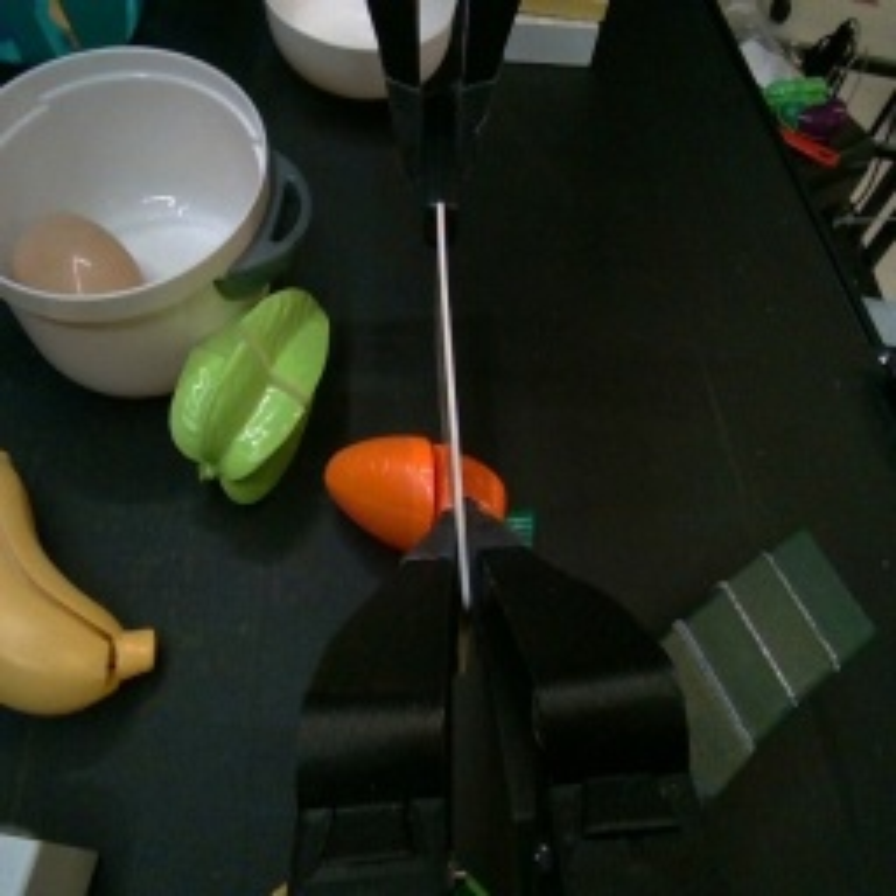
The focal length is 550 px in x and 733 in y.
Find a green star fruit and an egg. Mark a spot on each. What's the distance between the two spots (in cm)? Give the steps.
Green star fruit: pixel (239, 386), depth ≈ 19.8 cm
Egg: pixel (85, 257), depth ≈ 21.8 cm
Offset across the image ≈ 8.1 cm
Depth offset = 21.8 - 19.8 = 2.0 cm
Straight-line distance = √(offset across the image² + depth offset²) = √(8.1² + 2.0²) = 8.3 cm
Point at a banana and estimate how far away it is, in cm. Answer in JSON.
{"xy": [54, 631], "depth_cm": 17.4}
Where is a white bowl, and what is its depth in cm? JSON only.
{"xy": [334, 57], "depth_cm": 32.1}
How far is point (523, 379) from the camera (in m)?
0.275
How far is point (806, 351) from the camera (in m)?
0.309
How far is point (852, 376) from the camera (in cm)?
30.6
